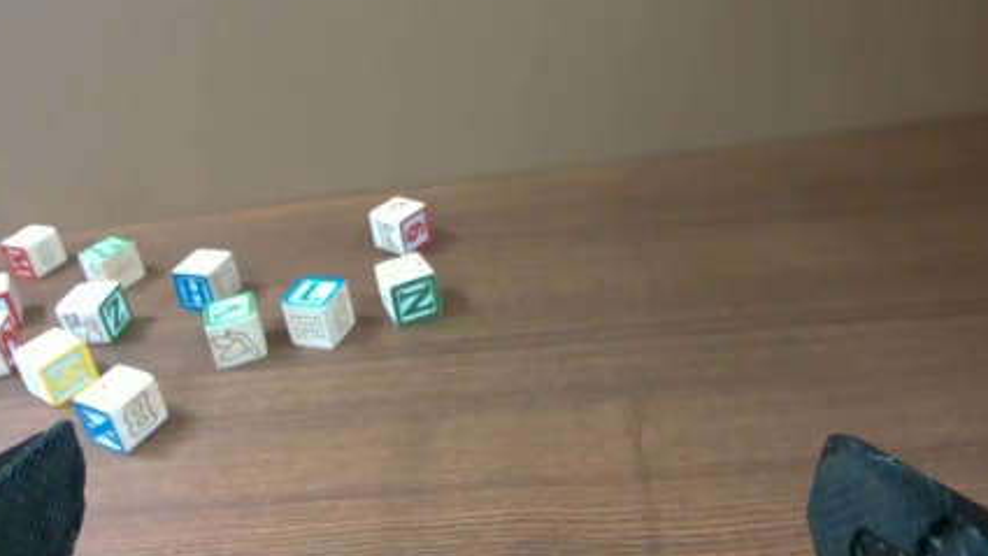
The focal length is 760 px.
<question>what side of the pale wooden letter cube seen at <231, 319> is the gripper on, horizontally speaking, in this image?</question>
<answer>right</answer>
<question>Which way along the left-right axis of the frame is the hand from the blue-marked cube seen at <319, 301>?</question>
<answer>right</answer>
